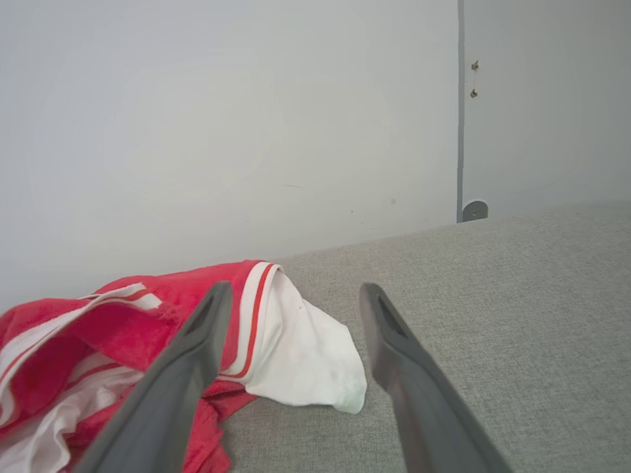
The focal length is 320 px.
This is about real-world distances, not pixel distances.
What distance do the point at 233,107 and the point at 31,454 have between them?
0.423 metres

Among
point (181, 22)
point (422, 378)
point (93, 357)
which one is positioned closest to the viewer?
point (422, 378)

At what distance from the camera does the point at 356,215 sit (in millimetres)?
529

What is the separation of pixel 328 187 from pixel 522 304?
32.7 cm

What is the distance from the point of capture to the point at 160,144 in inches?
18.41

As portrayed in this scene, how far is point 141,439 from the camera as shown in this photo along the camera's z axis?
0.058 metres

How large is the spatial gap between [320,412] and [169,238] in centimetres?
43.9

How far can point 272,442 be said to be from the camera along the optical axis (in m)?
0.177

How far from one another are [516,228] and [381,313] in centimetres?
28.2

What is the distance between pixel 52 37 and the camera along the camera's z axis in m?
0.402

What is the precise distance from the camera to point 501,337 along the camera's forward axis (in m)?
0.207

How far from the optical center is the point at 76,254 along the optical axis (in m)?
0.541

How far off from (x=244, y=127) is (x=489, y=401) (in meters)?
0.424

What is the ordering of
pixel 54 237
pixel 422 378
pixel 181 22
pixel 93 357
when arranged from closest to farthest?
pixel 422 378
pixel 93 357
pixel 181 22
pixel 54 237

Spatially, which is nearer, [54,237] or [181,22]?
[181,22]

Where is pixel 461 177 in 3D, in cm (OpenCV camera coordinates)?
(22.6, -9.2, 52.0)

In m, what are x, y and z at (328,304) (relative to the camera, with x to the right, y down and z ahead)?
(0.011, 0.055, 0.264)

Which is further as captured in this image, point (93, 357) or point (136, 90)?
point (136, 90)

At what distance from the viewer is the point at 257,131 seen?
46.6cm

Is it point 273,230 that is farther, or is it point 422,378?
point 273,230

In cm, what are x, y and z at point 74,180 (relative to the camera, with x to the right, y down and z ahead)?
(-38.1, -8.8, 48.4)

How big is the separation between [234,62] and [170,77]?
91 mm

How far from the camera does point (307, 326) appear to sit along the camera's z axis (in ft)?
0.676
